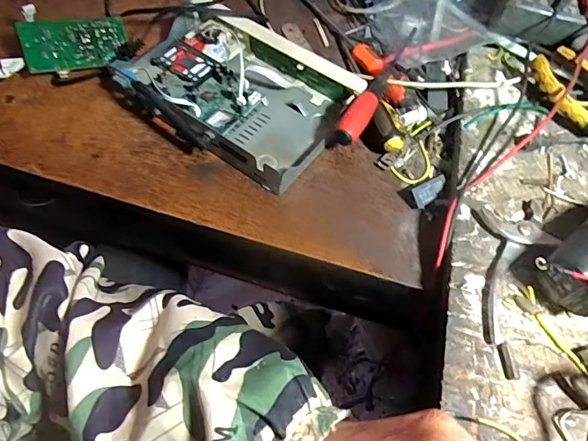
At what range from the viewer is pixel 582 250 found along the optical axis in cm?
30.5

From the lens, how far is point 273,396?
248mm

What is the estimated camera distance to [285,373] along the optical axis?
0.872ft

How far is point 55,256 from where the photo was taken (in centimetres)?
33.5

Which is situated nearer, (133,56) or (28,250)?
(28,250)

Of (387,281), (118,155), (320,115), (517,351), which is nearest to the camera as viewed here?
(517,351)

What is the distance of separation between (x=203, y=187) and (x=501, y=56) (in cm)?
34.4

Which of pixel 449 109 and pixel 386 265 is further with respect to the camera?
pixel 449 109

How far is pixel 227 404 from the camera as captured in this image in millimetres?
241

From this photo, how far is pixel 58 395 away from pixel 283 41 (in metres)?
0.383

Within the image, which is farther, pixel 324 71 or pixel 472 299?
pixel 324 71

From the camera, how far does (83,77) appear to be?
466 mm

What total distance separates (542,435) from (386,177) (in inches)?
9.50

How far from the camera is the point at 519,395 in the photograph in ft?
0.992

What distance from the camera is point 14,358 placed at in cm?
29.5

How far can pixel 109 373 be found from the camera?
28.9 cm

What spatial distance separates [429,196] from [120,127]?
1.007 feet

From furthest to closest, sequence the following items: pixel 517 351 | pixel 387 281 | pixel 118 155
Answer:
pixel 118 155 → pixel 387 281 → pixel 517 351

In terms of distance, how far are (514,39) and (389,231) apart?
268 millimetres

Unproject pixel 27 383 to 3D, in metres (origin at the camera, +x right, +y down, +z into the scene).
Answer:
(-0.190, 0.116, 0.315)

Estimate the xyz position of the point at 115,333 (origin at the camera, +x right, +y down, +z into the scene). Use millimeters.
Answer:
(-121, 76, 301)

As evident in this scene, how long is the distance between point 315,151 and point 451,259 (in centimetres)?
16.3

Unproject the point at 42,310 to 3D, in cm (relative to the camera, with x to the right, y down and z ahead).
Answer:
(-17.5, 6.3, 30.9)
